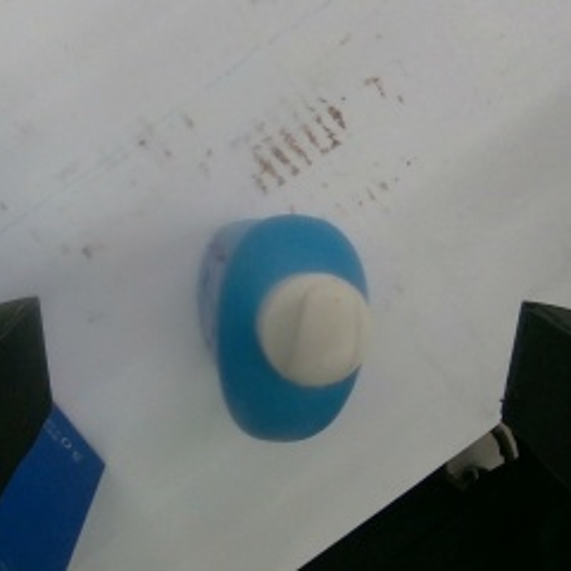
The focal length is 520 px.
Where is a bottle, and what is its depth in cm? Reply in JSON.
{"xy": [286, 324], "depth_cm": 14.4}
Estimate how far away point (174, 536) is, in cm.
34.5
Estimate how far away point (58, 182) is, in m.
0.320
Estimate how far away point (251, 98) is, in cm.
32.6
